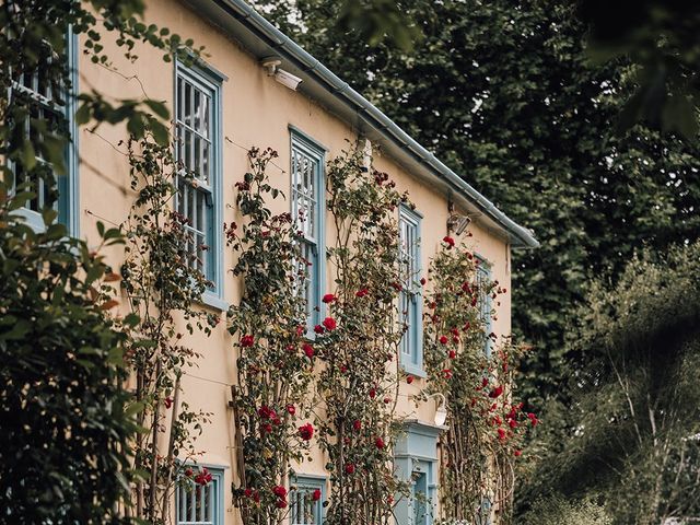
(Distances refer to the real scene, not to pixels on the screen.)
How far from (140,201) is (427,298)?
8.26 meters

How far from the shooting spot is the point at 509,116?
28.8 metres

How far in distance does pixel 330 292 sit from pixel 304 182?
4.00 ft

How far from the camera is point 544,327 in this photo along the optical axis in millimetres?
27531

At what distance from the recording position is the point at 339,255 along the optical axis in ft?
48.5

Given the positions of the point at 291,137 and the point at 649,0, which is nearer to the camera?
the point at 649,0

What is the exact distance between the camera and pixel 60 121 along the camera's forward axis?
7602mm

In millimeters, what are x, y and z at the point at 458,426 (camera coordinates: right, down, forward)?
(1432, 2152, 18953)

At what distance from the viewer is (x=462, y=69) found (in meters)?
29.8

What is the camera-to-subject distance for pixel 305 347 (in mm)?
12484

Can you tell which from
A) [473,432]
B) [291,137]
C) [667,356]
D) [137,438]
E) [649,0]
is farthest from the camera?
[667,356]

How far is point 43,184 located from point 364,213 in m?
6.02

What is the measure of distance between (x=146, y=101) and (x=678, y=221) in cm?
2427

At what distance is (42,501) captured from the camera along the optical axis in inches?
238

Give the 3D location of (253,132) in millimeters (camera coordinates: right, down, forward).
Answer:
(-866, -1159, 12883)

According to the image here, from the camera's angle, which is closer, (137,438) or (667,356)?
(137,438)

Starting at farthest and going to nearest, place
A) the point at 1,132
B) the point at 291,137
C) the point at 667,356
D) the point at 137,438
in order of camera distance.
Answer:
the point at 667,356
the point at 291,137
the point at 137,438
the point at 1,132

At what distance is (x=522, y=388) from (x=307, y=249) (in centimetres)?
1346

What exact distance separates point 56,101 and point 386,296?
794cm

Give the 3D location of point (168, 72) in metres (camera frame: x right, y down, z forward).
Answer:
(-1.40, -1.46, 11.11)

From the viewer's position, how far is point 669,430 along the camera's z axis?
77.0 feet

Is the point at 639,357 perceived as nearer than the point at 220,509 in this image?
No

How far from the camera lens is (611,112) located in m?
28.5
